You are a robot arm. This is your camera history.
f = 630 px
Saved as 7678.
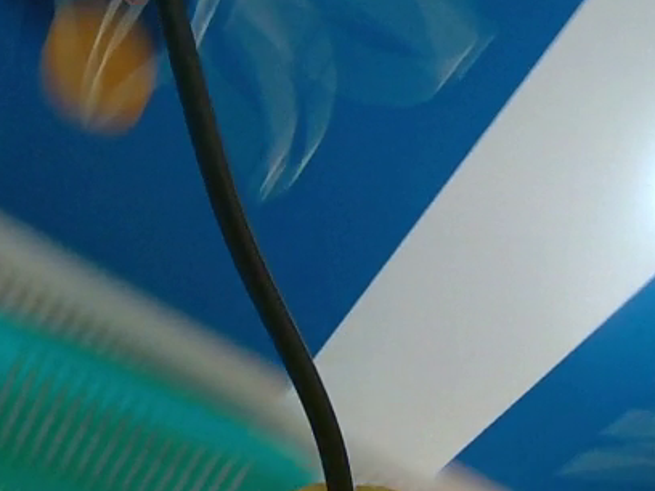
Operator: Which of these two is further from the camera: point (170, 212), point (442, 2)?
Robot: point (170, 212)
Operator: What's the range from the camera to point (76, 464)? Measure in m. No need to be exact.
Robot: about 0.41 m
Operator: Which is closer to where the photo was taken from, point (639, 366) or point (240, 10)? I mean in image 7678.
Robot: point (240, 10)
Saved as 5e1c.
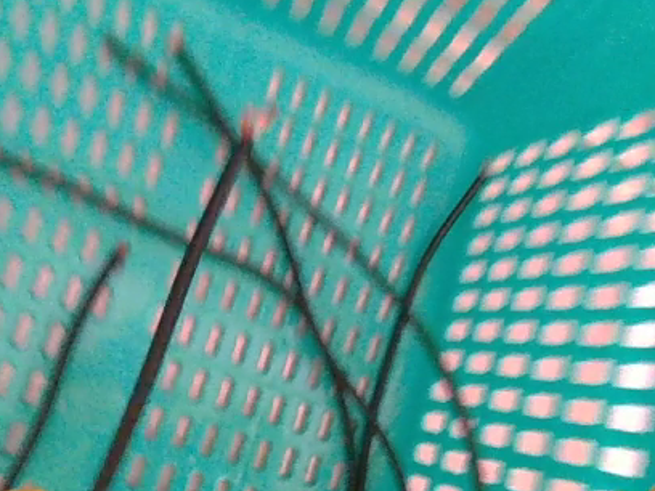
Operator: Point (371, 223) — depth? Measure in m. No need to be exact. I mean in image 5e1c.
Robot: about 0.23 m
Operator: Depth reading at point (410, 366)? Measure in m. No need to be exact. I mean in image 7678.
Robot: about 0.40 m
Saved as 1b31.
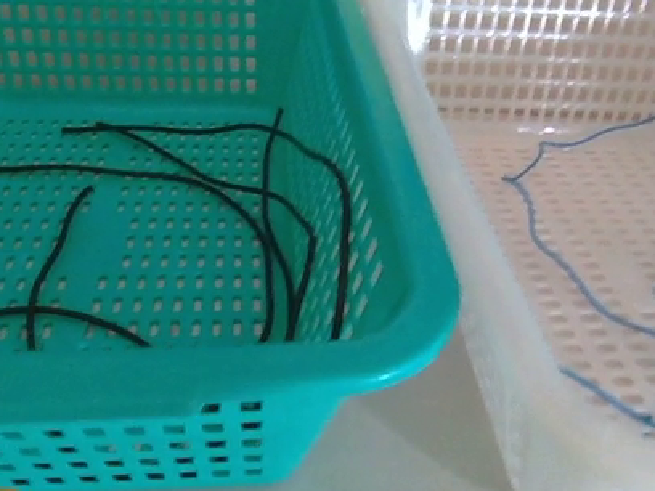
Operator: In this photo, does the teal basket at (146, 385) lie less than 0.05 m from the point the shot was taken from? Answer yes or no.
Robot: no
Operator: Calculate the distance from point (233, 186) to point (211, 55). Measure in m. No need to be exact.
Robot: about 0.11 m
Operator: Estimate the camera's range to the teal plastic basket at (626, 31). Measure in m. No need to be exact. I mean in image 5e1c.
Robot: about 0.18 m
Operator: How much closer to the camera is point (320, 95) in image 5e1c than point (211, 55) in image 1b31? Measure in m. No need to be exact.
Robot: 0.19 m
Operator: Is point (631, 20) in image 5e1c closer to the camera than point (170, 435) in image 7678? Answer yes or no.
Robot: yes
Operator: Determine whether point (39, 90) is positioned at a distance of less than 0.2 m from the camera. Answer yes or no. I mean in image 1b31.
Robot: no
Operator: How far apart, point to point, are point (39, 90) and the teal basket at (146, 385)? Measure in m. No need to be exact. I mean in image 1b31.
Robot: about 0.34 m
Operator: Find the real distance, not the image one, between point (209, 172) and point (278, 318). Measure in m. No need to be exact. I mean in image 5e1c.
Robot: about 0.05 m
